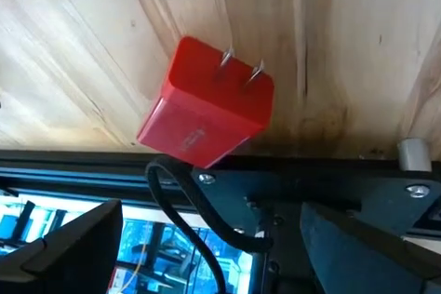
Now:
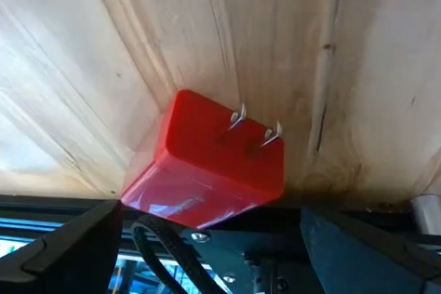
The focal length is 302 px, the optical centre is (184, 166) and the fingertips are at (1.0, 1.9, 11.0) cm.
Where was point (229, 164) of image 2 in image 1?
[222, 97]
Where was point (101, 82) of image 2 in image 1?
[119, 32]
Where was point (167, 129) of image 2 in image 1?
[171, 67]
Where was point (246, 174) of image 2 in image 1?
[237, 106]
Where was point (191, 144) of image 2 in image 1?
[191, 81]
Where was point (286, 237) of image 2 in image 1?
[282, 178]
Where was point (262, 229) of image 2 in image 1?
[261, 168]
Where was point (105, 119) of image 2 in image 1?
[125, 69]
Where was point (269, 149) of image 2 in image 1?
[257, 84]
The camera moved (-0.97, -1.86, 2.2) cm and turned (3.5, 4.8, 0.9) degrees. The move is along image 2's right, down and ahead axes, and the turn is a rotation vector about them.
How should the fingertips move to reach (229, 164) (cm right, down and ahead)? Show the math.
Match in image 1: (222, 97)
Lens distortion: small
Without the rotation = (222, 97) rotated by (-3.5, -4.8, -0.9) degrees = (195, 116)
Shift in y = 116 − 164 = -48 px
Pixels from centre = 116 − 166 = -50 px
Depth = (focal length × move down − pixels from centre × move ahead) / shift = (302 × (-1.86) − (-50) × 2.2) / (-48) = (-561.72 − (-110)) / (-48) = -451.72 / (-48) = 9.4 cm
Right of the camera = (x − centre x) × depth / focal length = (229 − 184) × 9.4 / 302 = 1.4 cm
Down from the camera = (y − centre y) × depth / focal length = (164 − 166) × 9.4 / 302 = -0.1 cm
Offset = (right, down, depth) − fingertips = (1.4, -0.1, 9.4) − (1.0, 1.9, 11.0) = (0.4, -2.0, -1.6) cm
Between the fingers? no
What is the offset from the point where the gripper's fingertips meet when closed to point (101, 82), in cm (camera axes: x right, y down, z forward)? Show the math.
Match in image 1: (119, 32)
Lens distortion: small
Without the rotation = (119, 32) rotated by (-3.5, -4.8, -0.9) degrees = (92, 52)
Shift in y = 52 − 82 = -30 px
Pixels from centre = 52 − 166 = -114 px
Depth = (focal length × move down − pixels from centre × move ahead) / shift = (302 × (-1.86) − (-114) × 2.2) / (-30) = (-561.72 − (-250.8)) / (-30) = -310.92 / (-30) = 10.4 cm
Right of the camera = (x − centre x) × depth / focal length = (101 − 184) × 10.4 / 302 = -2.9 cm
Down from the camera = (y − centre y) × depth / focal length = (82 − 166) × 10.4 / 302 = -2.9 cm
Offset = (right, down, depth) − fingertips = (-2.9, -2.9, 10.4) − (1.0, 1.9, 11.0) = (-3.9, -4.8, -0.6) cm
Between the fingers? no
